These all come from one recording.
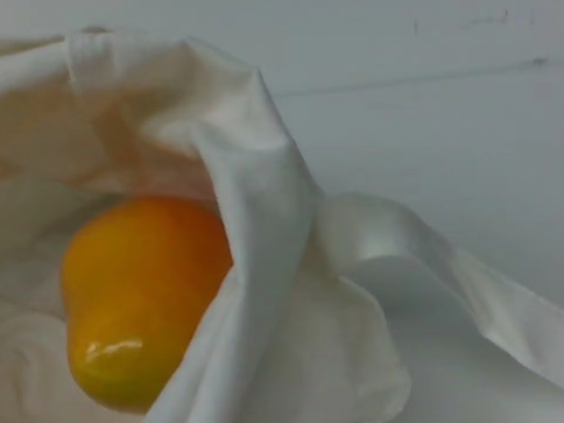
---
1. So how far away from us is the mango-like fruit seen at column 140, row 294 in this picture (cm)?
34.4
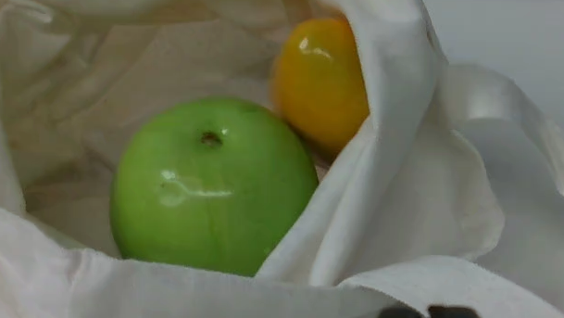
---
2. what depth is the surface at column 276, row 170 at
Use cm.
31.1
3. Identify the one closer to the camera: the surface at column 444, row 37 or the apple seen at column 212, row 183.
apple seen at column 212, row 183
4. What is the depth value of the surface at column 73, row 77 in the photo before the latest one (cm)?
33.8
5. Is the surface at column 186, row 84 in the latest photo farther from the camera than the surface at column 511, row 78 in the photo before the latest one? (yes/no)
no
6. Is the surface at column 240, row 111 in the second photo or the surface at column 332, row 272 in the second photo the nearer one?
surface at column 332, row 272 in the second photo
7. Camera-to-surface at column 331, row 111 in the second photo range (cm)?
33.8
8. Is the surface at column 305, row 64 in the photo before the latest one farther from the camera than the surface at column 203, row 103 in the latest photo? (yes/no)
yes
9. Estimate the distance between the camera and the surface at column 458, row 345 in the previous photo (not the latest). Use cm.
39.2
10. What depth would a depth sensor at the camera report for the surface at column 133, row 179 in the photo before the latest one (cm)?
38.2
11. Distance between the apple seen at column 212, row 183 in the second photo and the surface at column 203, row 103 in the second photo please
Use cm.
4.1
